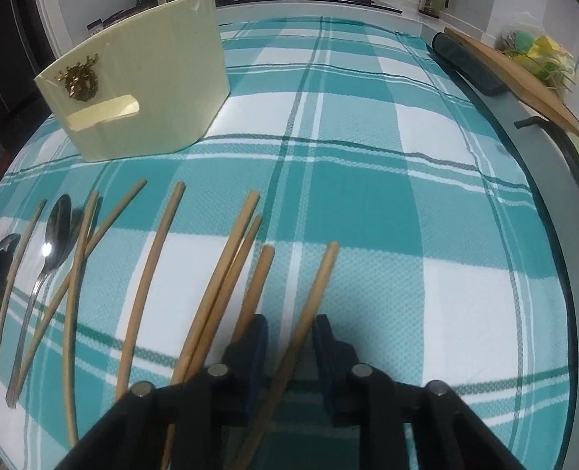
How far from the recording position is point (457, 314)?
117 millimetres

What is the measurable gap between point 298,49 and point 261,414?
43.3 centimetres

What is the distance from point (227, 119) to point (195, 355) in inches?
7.73

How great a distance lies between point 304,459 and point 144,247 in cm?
15.5

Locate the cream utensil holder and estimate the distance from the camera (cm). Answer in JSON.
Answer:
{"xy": [140, 80], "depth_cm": 12.9}

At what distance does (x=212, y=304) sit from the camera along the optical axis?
0.411 feet

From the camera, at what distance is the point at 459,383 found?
0.316 ft

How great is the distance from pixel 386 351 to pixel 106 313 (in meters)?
0.164

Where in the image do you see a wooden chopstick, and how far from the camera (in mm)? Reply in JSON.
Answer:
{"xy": [321, 274], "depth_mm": 133}

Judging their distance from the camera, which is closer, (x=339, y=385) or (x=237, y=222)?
(x=339, y=385)

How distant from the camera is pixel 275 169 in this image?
0.175 meters

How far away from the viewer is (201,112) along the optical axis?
190 millimetres

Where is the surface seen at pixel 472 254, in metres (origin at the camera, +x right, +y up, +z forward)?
(0.121, -0.010, 0.136)

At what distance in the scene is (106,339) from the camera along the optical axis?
114mm

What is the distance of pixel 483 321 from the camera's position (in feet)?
0.369

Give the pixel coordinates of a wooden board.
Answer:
(519,77)

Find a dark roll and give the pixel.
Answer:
(465, 64)

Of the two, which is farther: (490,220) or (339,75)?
(339,75)

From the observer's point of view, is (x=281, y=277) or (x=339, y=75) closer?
(x=281, y=277)

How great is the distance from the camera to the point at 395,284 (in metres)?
0.129

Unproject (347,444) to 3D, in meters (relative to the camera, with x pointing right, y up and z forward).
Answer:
(0.028, -0.098, 0.088)
